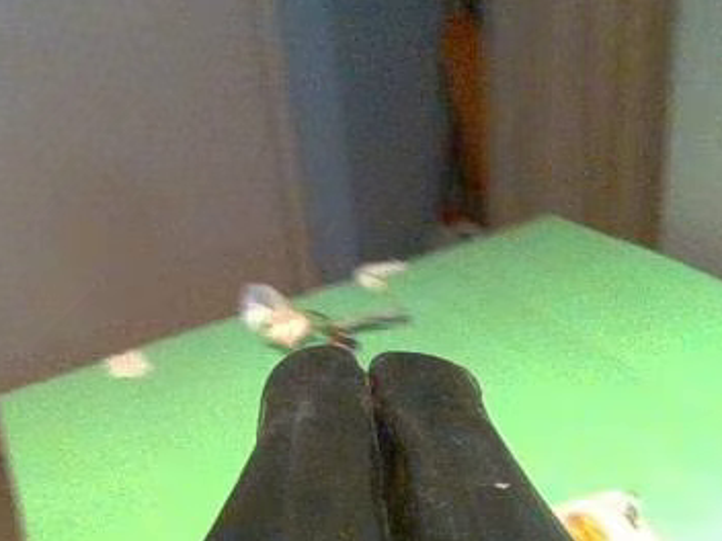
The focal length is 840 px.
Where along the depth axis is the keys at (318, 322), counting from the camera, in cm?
73.1cm
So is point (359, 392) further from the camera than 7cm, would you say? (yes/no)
yes
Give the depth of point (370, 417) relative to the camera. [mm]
82mm
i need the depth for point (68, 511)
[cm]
55.0cm
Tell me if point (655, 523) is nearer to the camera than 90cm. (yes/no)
yes
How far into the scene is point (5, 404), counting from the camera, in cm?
68.2cm
